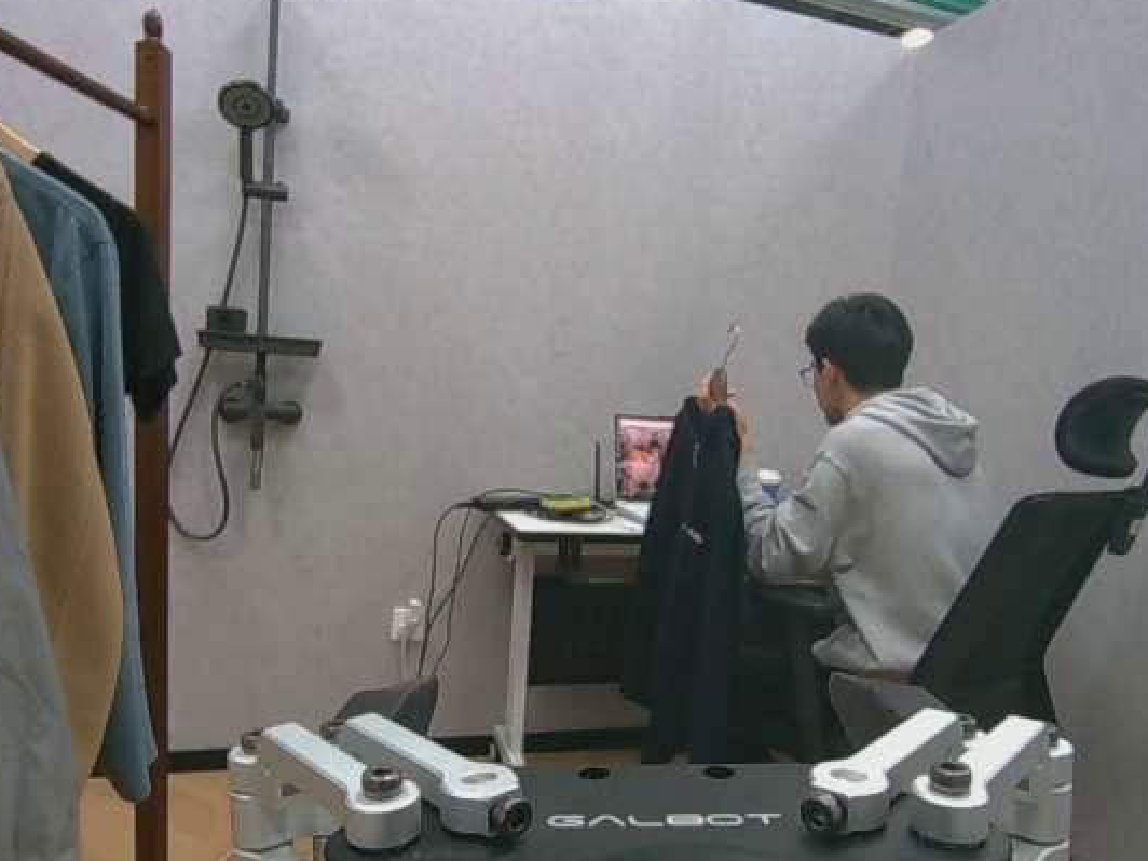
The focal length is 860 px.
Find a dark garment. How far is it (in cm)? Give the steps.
Location: (687, 583)
Endpoints: (639, 565), (745, 567)
Size in pixels = sqrt((745 - 639)**2 + (567 - 565)**2) = 106 px
Actual size ~ 20.2 cm
Depth = focal length * actual size / size in pixels = 860 * 20.2 / 106 = 163.9 cm
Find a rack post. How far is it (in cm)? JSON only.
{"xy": [149, 510], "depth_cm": 133.1}
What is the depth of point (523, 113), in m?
2.252
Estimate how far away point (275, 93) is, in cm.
204.8
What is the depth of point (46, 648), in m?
0.664
